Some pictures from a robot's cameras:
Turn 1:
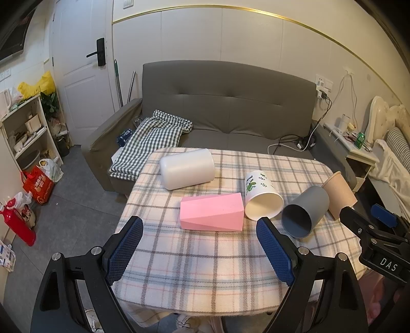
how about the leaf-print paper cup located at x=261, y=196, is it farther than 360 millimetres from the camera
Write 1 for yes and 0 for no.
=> 0
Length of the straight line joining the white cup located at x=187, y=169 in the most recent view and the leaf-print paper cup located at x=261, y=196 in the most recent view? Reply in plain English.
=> The real-world distance between the white cup located at x=187, y=169 in the most recent view and the leaf-print paper cup located at x=261, y=196 in the most recent view is approximately 145 millimetres.
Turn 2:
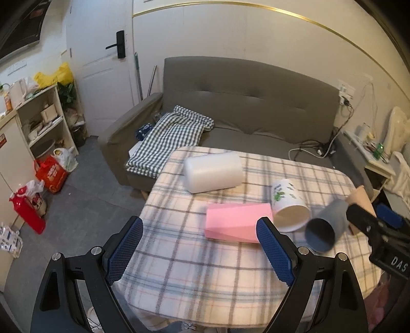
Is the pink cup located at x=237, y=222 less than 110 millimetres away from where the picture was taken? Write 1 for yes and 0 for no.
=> 0
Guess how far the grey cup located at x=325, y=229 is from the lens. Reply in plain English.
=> From the viewpoint of this photo, the grey cup located at x=325, y=229 is 225 millimetres away.
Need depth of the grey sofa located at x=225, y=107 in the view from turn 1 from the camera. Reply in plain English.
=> The camera sees the grey sofa located at x=225, y=107 in the view from turn 1 at a depth of 887 millimetres.
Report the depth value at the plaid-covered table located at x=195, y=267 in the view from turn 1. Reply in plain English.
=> The plaid-covered table located at x=195, y=267 in the view from turn 1 sits 211 millimetres from the camera.
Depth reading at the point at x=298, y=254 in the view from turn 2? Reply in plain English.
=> The depth at the point at x=298, y=254 in the view from turn 2 is 65 millimetres.
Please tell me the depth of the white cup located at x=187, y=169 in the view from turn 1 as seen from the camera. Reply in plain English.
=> The camera is separated from the white cup located at x=187, y=169 in the view from turn 1 by 298 millimetres.
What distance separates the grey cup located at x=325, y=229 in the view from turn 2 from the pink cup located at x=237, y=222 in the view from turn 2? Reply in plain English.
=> The grey cup located at x=325, y=229 in the view from turn 2 and the pink cup located at x=237, y=222 in the view from turn 2 are 205 millimetres apart.
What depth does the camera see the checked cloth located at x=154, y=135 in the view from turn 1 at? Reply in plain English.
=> The depth at the checked cloth located at x=154, y=135 in the view from turn 1 is 785 millimetres.
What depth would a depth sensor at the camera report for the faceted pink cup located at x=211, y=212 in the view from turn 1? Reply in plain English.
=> Along the camera's viewing axis, the faceted pink cup located at x=211, y=212 in the view from turn 1 is 228 millimetres out.
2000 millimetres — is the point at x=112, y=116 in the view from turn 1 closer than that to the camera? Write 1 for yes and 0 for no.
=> 1
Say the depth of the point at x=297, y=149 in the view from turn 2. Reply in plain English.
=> Relative to the camera, the point at x=297, y=149 in the view from turn 2 sits at a depth of 800 millimetres.
